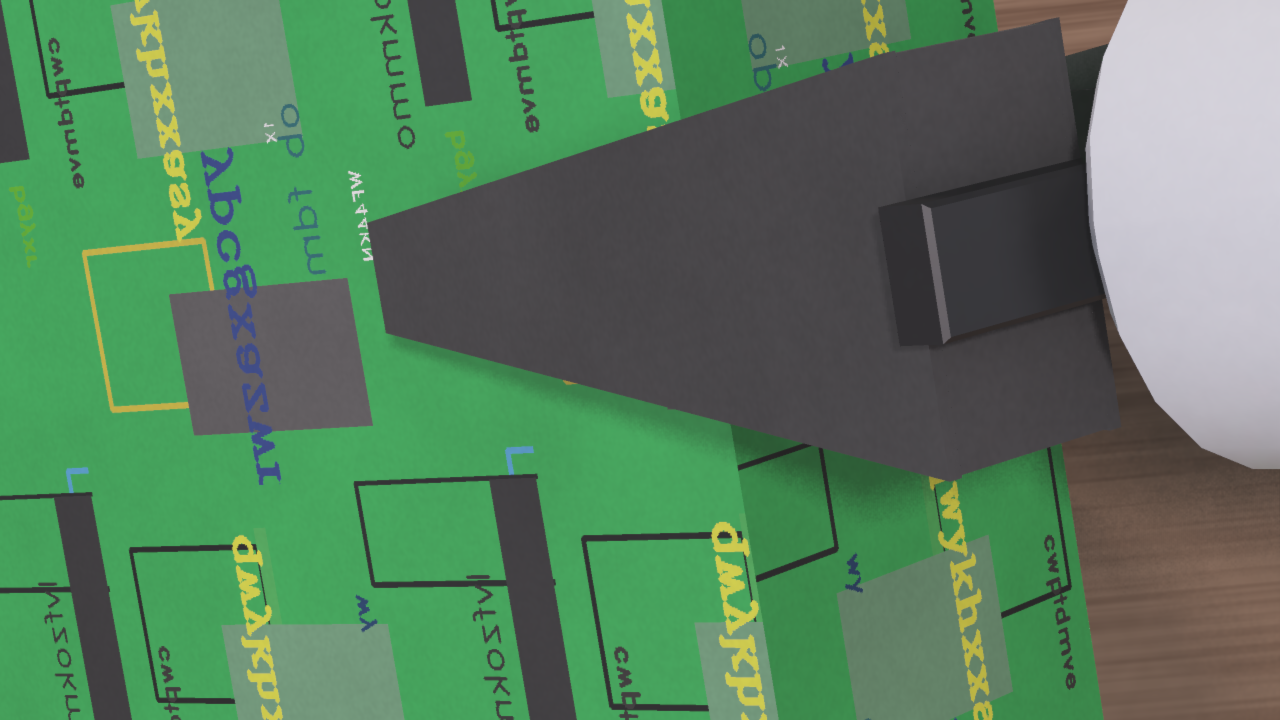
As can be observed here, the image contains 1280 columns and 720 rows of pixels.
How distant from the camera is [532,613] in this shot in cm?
42.4

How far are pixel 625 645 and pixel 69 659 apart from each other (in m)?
0.10

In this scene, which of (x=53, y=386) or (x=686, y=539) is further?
(x=53, y=386)

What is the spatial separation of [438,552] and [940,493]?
0.06 metres

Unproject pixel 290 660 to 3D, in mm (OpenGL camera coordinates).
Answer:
(-42, -36, -452)

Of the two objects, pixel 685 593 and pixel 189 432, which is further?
pixel 189 432

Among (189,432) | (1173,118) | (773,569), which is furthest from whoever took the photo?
(189,432)

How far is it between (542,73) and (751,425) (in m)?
0.07

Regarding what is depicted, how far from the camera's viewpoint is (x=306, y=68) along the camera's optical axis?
43.1cm

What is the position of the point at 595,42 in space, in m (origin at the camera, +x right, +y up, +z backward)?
(-0.005, 0.034, -0.402)

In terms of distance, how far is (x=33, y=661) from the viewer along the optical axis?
484mm

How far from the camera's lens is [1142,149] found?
0.32 metres

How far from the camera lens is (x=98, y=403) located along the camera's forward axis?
46.6 cm

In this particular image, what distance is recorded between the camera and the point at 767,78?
1.335 ft

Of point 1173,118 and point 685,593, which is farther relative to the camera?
point 685,593

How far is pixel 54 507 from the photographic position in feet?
1.56

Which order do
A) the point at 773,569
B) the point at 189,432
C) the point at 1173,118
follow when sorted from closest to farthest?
the point at 1173,118
the point at 773,569
the point at 189,432

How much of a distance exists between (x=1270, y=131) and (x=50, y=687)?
0.23m

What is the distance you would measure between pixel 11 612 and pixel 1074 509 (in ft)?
0.80

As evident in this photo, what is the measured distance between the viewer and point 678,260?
352 mm

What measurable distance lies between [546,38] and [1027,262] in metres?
0.10

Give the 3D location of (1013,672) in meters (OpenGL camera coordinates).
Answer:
(0.043, -0.036, -0.435)

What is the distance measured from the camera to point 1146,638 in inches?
25.05
